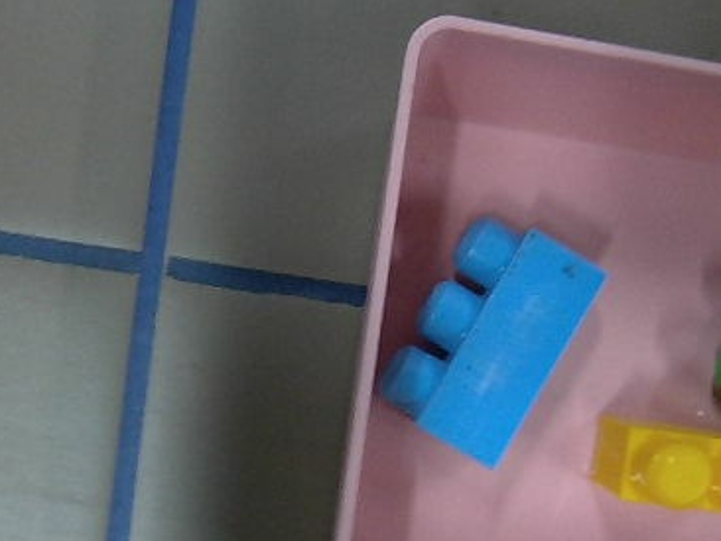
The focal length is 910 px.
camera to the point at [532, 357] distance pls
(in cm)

37.3 cm

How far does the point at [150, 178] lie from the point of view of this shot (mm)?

395 mm

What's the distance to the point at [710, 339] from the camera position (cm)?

41.4 cm

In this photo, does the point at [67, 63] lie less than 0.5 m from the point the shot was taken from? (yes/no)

Yes

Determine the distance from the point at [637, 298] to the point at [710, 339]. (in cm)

3.9 cm

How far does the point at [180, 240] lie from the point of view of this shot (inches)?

15.6 in

